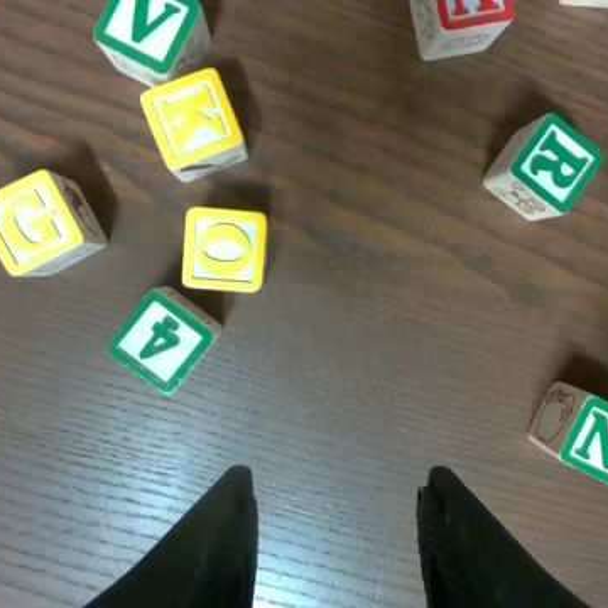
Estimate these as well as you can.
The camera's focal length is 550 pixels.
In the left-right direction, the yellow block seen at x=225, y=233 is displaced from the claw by 39 millimetres to the left.
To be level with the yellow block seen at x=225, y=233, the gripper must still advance 124 millimetres.
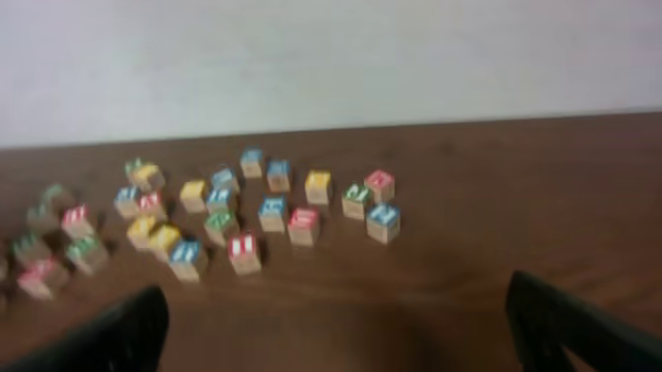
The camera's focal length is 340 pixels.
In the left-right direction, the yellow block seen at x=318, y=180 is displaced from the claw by 15 millimetres to the left.
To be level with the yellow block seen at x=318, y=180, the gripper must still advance 343 millimetres.
